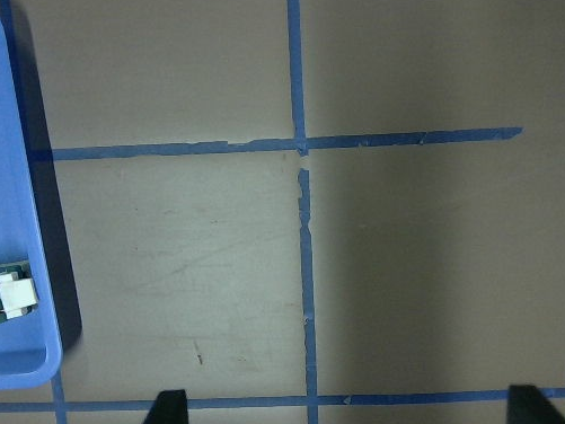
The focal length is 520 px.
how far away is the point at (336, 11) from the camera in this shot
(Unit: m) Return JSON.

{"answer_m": 0.423}

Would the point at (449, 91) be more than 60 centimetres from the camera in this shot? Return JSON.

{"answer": false}

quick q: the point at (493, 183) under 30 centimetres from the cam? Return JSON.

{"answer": false}

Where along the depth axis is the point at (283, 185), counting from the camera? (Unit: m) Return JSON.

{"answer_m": 0.452}

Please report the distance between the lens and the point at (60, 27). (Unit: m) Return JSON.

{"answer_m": 0.441}

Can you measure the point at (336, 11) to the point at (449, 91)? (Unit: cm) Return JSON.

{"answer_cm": 11.3}

